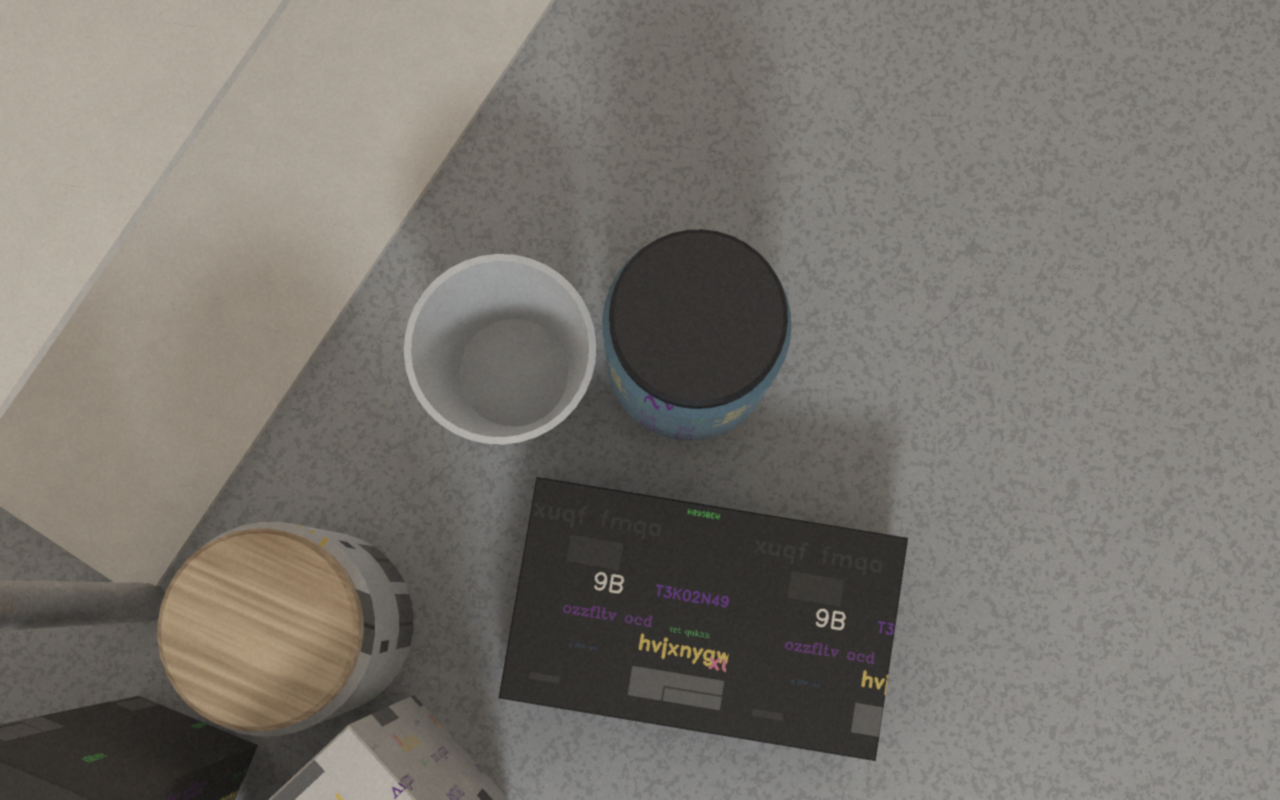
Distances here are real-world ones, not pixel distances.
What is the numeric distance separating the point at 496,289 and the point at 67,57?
265 millimetres

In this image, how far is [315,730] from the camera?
76.3 centimetres

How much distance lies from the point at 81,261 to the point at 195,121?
54 millimetres

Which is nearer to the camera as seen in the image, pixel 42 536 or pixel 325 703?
pixel 325 703

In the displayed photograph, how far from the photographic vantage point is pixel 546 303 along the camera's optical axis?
0.743m

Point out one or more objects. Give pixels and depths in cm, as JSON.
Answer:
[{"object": "jar", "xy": [694, 333], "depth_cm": 65.6}]

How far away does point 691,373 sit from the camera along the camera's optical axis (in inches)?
25.76

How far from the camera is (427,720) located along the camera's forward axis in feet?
2.427

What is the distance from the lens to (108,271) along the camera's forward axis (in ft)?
2.562

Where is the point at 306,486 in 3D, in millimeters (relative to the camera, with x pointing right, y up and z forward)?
(-155, -40, 776)

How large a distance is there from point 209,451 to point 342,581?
168 mm

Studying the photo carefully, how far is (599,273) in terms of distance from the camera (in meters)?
0.787

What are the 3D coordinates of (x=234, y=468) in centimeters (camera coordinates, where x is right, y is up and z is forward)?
(-18.7, -3.2, 77.1)

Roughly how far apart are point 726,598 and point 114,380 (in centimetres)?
30.2

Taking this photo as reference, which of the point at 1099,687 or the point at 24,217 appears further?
the point at 1099,687

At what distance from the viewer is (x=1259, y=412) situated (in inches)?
30.69

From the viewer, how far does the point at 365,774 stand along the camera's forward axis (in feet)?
1.934

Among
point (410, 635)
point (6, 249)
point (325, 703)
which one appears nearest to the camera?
point (6, 249)
